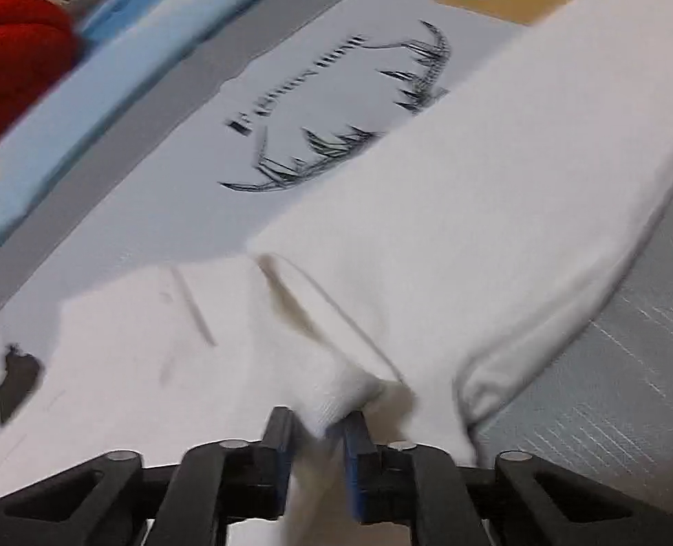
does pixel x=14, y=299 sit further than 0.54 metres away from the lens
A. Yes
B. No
B
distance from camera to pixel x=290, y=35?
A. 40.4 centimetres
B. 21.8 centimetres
A
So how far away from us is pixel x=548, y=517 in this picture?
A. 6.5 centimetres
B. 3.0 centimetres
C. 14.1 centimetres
A
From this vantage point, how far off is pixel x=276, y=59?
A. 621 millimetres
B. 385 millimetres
B
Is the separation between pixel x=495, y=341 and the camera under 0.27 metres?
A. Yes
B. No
A
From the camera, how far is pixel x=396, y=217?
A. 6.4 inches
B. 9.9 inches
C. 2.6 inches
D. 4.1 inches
B
